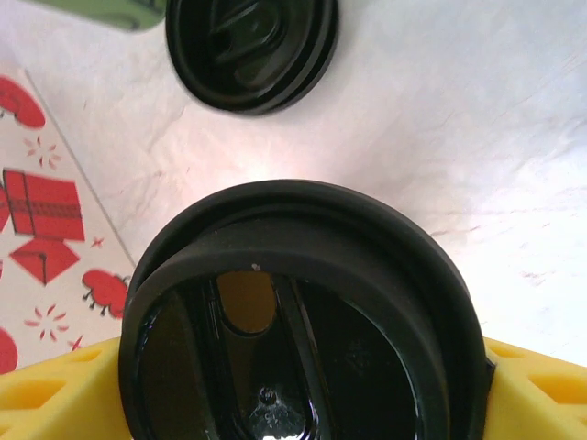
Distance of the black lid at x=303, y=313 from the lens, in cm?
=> 6.8 cm.
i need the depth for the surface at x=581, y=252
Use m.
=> 0.171 m.
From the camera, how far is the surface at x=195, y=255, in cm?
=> 6.6 cm.
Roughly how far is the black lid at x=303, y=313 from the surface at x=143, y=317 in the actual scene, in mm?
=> 32 mm.
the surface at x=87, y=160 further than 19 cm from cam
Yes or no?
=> Yes.
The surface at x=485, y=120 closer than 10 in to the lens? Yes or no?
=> Yes.
